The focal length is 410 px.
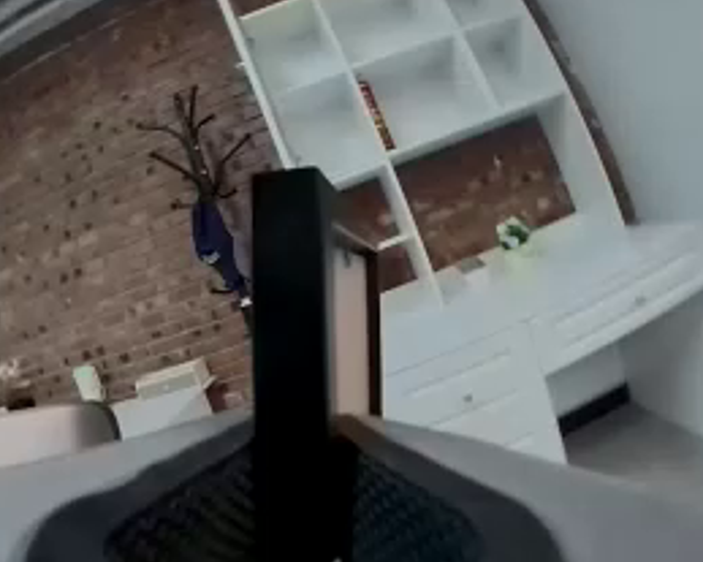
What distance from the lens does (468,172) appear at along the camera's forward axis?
159.1cm

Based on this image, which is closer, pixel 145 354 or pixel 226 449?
pixel 226 449

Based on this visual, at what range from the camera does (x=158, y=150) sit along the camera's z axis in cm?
152.6

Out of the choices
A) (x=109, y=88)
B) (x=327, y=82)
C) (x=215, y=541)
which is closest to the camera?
(x=215, y=541)

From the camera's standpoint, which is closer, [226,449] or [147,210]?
[226,449]

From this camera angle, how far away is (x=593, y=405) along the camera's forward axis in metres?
1.71

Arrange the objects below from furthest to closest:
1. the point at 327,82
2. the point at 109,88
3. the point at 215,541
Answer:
1. the point at 109,88
2. the point at 327,82
3. the point at 215,541

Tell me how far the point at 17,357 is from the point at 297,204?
213.7 cm

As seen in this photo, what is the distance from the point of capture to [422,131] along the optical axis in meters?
1.50

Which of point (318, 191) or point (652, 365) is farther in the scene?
point (652, 365)

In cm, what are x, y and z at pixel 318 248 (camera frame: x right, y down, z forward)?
(-0.8, -0.8, 9.7)

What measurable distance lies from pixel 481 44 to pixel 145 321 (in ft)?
5.79

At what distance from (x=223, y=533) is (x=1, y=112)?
231.8cm

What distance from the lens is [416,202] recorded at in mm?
1588

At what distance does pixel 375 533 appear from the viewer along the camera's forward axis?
0.09 meters

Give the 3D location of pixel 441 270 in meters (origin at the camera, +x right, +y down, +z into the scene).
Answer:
(0.346, -0.038, 1.592)

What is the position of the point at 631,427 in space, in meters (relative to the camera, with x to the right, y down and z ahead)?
(1.169, 0.635, 1.578)

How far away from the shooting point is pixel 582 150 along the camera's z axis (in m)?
1.37

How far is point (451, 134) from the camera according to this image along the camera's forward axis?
130.9 centimetres

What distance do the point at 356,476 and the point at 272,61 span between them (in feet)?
5.34

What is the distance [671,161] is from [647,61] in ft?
1.23

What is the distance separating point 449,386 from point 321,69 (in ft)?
3.97

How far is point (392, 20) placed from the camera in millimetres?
1448
